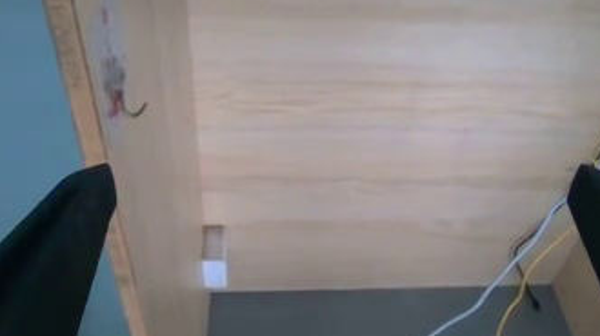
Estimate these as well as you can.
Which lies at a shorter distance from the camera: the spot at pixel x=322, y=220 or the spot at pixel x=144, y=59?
spot at pixel x=144, y=59
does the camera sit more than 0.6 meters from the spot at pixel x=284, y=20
Yes
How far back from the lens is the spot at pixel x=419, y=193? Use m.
1.09
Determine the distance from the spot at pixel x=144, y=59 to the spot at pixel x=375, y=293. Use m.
0.88
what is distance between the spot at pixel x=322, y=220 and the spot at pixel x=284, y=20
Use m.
0.40
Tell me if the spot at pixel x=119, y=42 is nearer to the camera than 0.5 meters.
Yes
